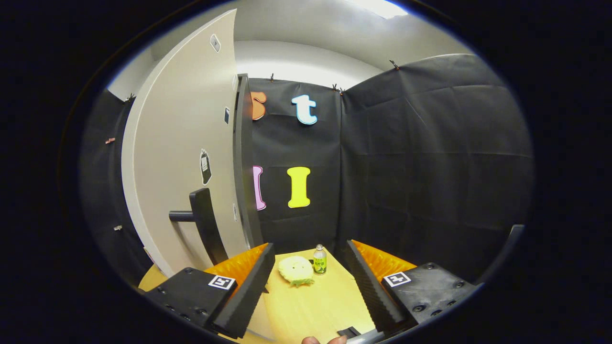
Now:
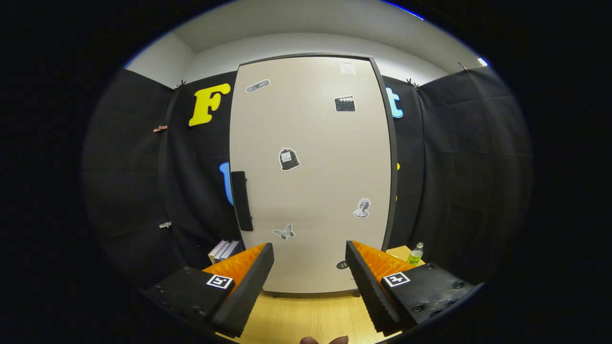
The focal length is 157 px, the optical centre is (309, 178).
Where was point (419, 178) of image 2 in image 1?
[335, 181]
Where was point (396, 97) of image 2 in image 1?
[312, 104]
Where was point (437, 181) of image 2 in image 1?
[353, 183]
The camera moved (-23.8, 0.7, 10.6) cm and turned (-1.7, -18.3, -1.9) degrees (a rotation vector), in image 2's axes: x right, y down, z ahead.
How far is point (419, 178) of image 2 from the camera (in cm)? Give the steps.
Match in image 1: (335, 181)
Lens distortion: too large to triangulate
Depth by eye ≈ 91.3 cm
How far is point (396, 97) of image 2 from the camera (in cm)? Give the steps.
Match in image 1: (312, 104)
Lens distortion: too large to triangulate
Depth by eye ≈ 82.7 cm
